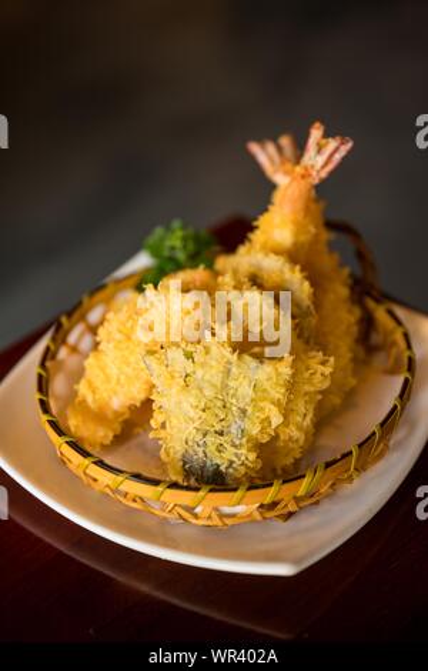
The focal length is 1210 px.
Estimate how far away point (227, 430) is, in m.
0.592
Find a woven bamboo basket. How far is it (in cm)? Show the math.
Location: (244, 494)
Opposite edges: (56, 448), (407, 400)
Size in the image = √((407 - 56)² + (448 - 400)²) = 354 px
Physical size ≈ 17.1 cm
Distance from the camera = focal length · physical size / size in the image = 1210 · 17.1 / 354 = 58.4 cm
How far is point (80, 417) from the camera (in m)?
0.643
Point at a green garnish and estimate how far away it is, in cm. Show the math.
Location: (176, 251)
Opposite edges: (137, 283), (210, 234)
Size in the image = √((210 - 137)² + (283 - 234)²) = 88 px
Physical size ≈ 5.4 cm
Distance from the camera = focal length · physical size / size in the image = 1210 · 5.4 / 88 = 74.2 cm
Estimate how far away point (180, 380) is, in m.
0.588
